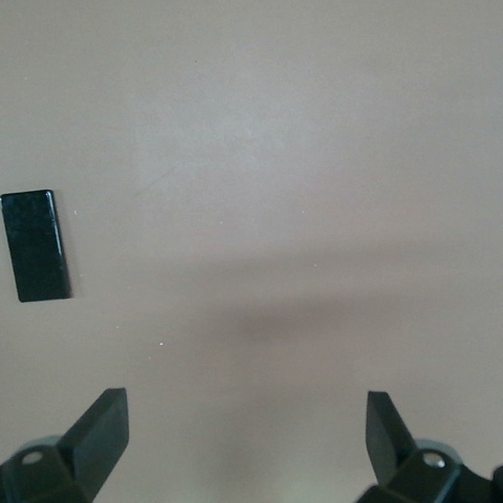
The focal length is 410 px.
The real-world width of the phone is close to 3.0 inches.
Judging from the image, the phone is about 6.2 inches long.
